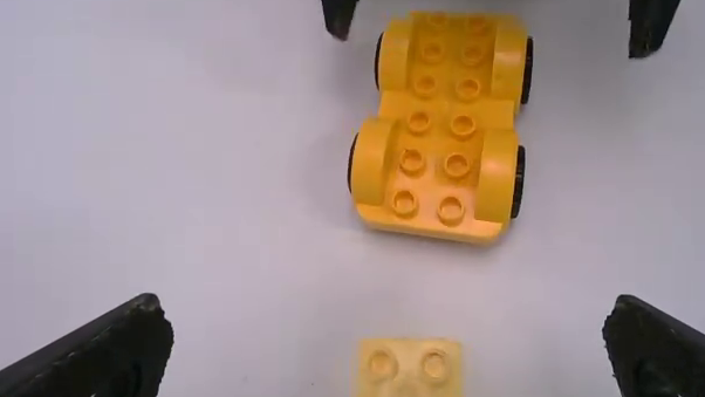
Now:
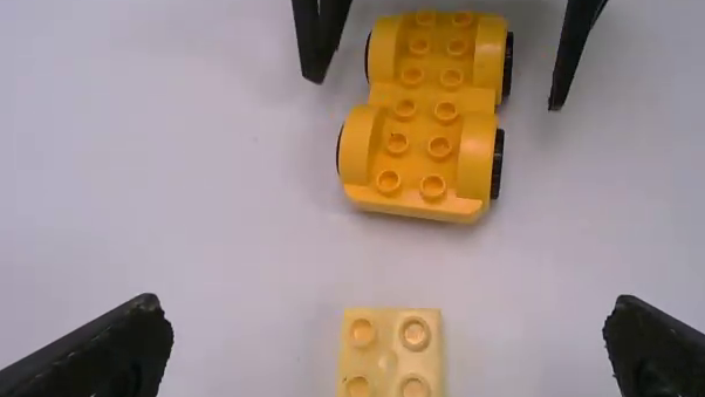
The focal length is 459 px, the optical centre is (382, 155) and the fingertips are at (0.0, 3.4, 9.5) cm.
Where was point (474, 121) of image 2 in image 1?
[494, 138]
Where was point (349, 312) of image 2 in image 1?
[366, 343]
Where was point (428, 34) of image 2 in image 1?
[441, 39]
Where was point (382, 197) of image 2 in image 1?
[397, 218]
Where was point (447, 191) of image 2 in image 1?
[466, 213]
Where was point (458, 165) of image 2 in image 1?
[478, 186]
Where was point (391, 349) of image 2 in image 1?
[410, 383]
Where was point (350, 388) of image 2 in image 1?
out of view
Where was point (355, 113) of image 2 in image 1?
[367, 126]
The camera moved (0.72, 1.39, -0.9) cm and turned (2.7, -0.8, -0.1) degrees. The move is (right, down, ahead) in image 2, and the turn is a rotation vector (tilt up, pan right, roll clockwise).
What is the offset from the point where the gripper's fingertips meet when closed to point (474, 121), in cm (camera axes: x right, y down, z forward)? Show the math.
Same point in image 1: (494, 138)
Lens distortion: small
Without the rotation = (494, 138) rotated by (-2.7, 0.8, 0.1) degrees = (501, 160)
Shift in y = 160 − 121 = 39 px
Pixels from centre = 160 − 155 = 5 px
Depth = (focal length × move down − pixels from centre × move ahead) ÷ shift = (459 × 1.39 − 5 × (-0.9)) ÷ 39 = (638.01 − (-4.5)) ÷ 39 = 642.51 ÷ 39 = 16.5 cm
Right of the camera = (x − centre x) × depth ÷ focal length = (474 − 382) × 16.5 ÷ 459 = 3.3 cm
Down from the camera = (y − centre y) × depth ÷ focal length = (121 − 155) × 16.5 ÷ 459 = -1.2 cm
From the fingertips = (right, down, depth) − fingertips = (3.3, -1.2, 16.5) − (0.0, 3.4, 9.5) = (3.3, -4.6, 7.0) cm
Between the fingers? no
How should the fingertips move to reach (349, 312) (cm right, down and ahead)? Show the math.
Same point in image 1: (366, 343)
Lens distortion: small
Without the rotation = (366, 343) rotated by (-2.7, 0.8, 0.1) degrees = (372, 369)
Shift in y = 369 − 312 = 57 px
Pixels from centre = 369 − 155 = 214 px
Depth = (focal length × move down − pixels from centre × move ahead) ÷ shift = (459 × 1.39 − 214 × (-0.9)) ÷ 57 = (638.01 − (-192.6)) ÷ 57 = 830.61 ÷ 57 = 14.6 cm
Right of the camera = (x − centre x) × depth ÷ focal length = (349 − 382) × 14.6 ÷ 459 = -1.0 cm
Down from the camera = (y − centre y) × depth ÷ focal length = (312 − 155) × 14.6 ÷ 459 = 5.0 cm
From the fingertips = (right, down, depth) − fingertips = (-1.0, 5.0, 14.6) − (0.0, 3.4, 9.5) = (-1.0, 1.6, 5.1) cm
Between the fingers? no
